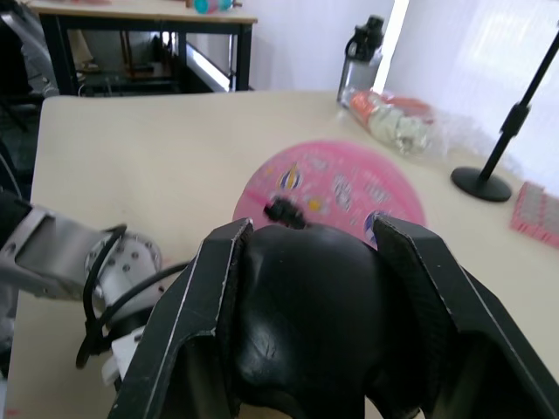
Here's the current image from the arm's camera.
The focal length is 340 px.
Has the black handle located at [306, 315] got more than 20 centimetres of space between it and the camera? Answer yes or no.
no
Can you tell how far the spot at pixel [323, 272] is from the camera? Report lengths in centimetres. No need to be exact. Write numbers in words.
seven centimetres
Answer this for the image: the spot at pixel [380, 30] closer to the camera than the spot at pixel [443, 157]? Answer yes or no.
no
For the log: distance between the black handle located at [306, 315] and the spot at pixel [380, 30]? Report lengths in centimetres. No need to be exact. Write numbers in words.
eighty-four centimetres
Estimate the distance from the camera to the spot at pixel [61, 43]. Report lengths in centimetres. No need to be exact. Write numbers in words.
one hundred twenty-three centimetres
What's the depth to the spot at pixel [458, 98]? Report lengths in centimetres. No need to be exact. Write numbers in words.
eighty-two centimetres
